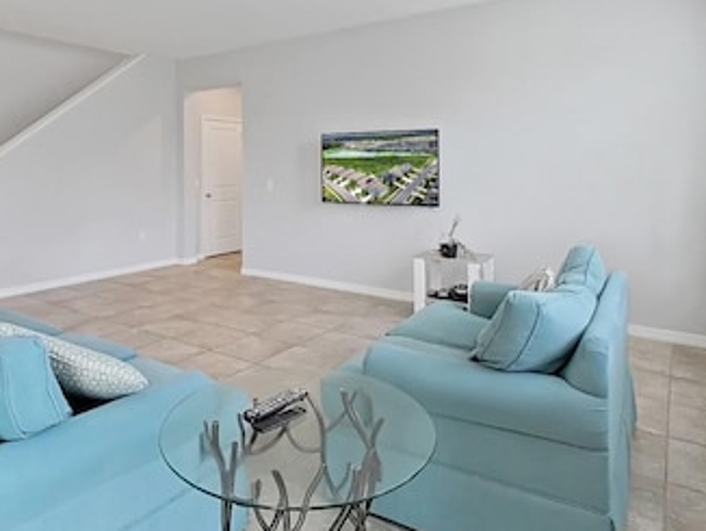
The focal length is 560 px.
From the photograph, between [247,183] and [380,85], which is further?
[247,183]

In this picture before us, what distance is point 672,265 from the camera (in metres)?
4.38

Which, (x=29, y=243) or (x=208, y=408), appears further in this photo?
(x=29, y=243)

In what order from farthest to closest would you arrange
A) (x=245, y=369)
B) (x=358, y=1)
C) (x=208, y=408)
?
(x=358, y=1) > (x=245, y=369) > (x=208, y=408)

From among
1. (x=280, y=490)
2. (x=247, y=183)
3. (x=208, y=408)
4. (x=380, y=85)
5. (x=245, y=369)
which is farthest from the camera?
(x=247, y=183)

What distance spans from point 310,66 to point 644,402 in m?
4.23

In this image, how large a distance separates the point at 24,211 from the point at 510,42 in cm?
513

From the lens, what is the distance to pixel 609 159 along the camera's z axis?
14.6 feet

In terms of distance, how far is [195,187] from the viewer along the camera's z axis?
741cm

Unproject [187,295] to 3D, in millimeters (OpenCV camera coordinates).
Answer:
(-1710, 260, 5689)

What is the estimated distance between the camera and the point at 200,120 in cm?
739

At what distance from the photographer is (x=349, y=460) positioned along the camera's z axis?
1.73m

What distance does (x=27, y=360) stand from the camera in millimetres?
1483

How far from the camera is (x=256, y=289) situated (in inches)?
236

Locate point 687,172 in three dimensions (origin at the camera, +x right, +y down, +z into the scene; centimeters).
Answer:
(239, -72, 420)

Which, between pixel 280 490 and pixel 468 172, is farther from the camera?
pixel 468 172

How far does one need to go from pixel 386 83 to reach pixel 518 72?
128 cm

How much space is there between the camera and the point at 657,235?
439 cm

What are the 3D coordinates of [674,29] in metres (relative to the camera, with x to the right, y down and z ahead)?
(2.31, -1.74, 4.03)

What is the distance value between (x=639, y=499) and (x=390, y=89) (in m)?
3.90

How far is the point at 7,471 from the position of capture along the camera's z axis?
1418 millimetres

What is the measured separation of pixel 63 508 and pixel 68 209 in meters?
5.31

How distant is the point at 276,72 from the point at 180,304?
274 centimetres
